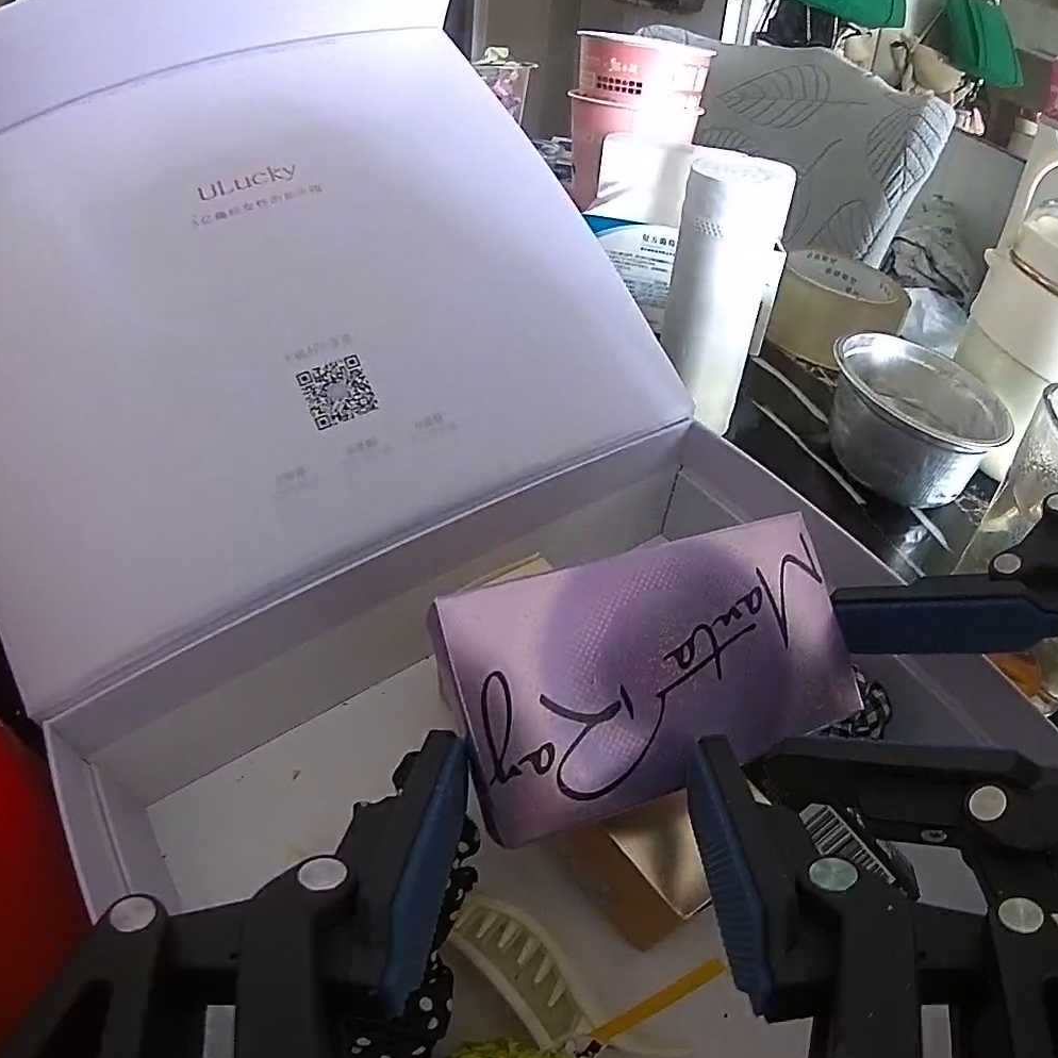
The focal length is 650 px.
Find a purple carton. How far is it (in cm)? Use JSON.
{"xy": [582, 678], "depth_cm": 12.5}
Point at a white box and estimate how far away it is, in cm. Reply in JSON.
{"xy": [215, 634], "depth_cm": 14.5}
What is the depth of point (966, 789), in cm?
9.7
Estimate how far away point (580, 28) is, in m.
2.02
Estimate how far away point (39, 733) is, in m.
0.14
